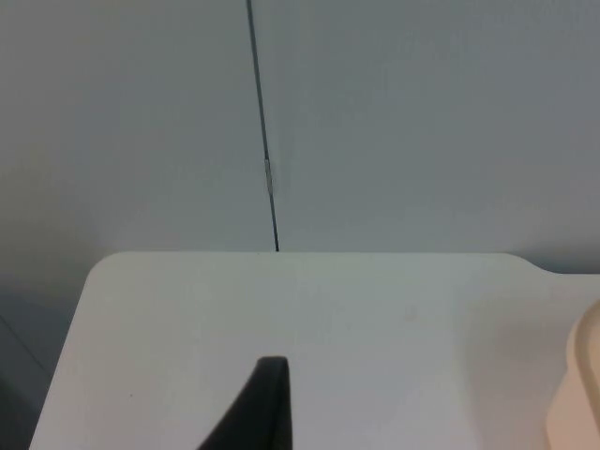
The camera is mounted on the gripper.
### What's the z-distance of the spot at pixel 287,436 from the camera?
0.141 metres

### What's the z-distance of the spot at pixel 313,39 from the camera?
0.465 metres

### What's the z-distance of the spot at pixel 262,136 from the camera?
0.542 metres

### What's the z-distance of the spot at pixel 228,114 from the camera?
0.524 metres

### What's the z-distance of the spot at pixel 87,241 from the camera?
0.670 metres

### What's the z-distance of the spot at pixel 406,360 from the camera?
0.573 metres

